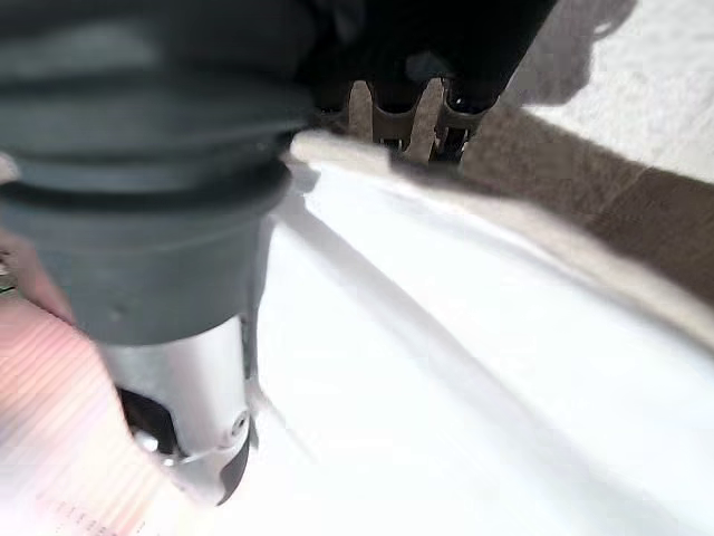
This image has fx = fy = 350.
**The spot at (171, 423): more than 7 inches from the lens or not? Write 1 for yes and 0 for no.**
0

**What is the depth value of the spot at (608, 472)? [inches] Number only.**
3.2

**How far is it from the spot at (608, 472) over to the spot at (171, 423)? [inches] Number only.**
4.2

